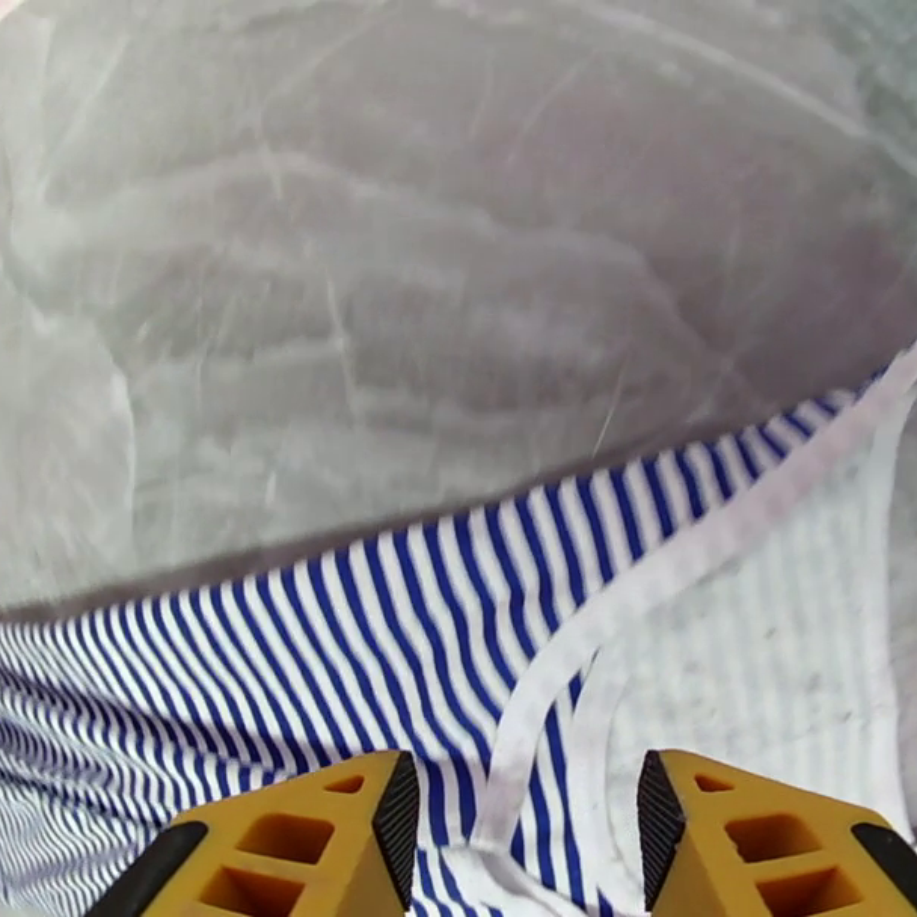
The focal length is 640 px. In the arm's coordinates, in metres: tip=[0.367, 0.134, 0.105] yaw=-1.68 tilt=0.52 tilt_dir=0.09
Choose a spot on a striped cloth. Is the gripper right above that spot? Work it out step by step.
Striped cloth: at (107, 721)
Spot straight below the gripper: (571, 634)
Error right in the picture: about -0.191 m
Error up in the picture: about -0.055 m
Picture right, in the arm's axes = (cos(yaw), sin(yaw)) = (cos(-1.68), sin(-1.68)) = (-0.109, -0.994)
Picture up, in the arm's axes = (-sin(yaw), cos(yaw)) = (0.994, -0.109)
Move = error right * picture right + error up * picture up = -0.191 * (-0.109, -0.994) + (-0.055) * (0.994, -0.109) = (-0.034, 0.196) m
Goal = tip + move = (0.367, 0.134) + (-0.034, 0.196) = (0.333, 0.330) m
Length of the move = sqrt((-0.034)^2 + 0.196^2) = 0.199 m
Lined up (within 0.02 m)? 0.199 >= 0.02, so no
